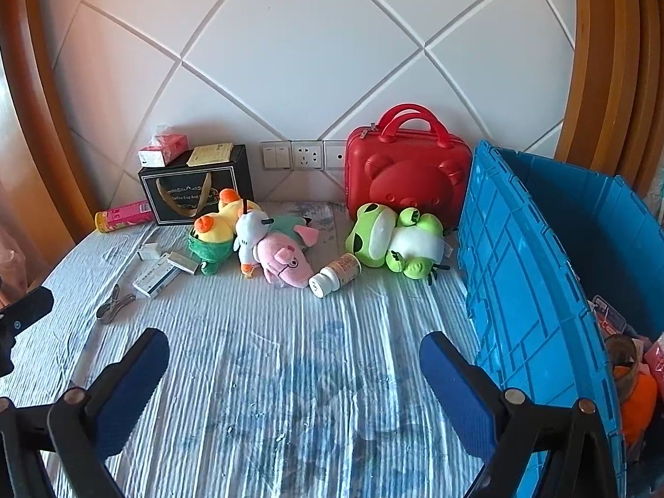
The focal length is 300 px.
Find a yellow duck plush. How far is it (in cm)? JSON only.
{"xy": [213, 233], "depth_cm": 64.4}
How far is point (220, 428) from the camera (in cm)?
41.2
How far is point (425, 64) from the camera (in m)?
0.58
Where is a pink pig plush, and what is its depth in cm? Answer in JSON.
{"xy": [282, 258], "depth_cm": 58.0}
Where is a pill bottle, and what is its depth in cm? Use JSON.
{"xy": [334, 275], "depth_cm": 58.3}
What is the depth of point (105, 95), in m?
0.70
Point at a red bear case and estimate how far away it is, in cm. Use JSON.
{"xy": [406, 177], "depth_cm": 60.6}
